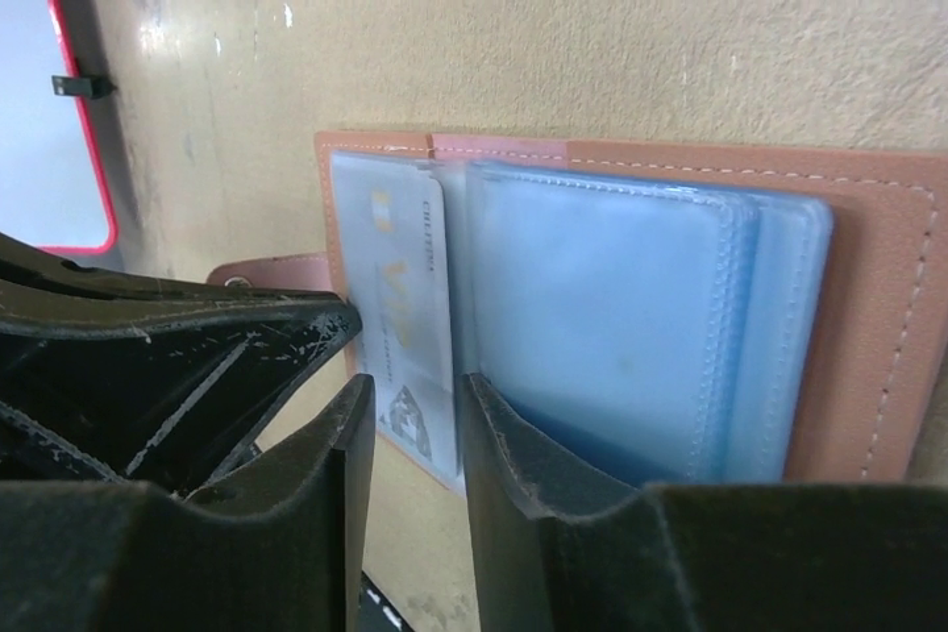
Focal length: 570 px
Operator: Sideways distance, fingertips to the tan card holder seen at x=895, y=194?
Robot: Right by 6.1 cm
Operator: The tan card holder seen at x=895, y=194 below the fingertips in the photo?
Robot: No
